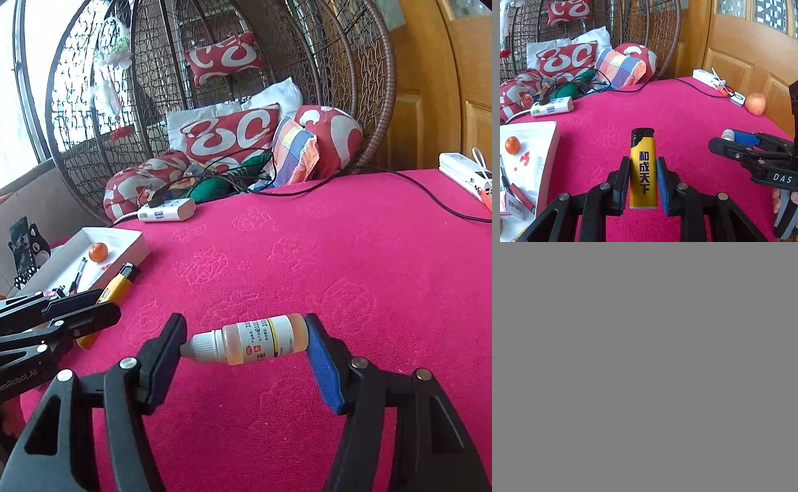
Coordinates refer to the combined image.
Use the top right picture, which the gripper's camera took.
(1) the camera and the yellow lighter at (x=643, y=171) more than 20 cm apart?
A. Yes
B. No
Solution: B. No
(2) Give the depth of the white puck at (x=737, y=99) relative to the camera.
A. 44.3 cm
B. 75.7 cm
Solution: A. 44.3 cm
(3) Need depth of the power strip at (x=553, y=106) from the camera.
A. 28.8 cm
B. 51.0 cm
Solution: A. 28.8 cm
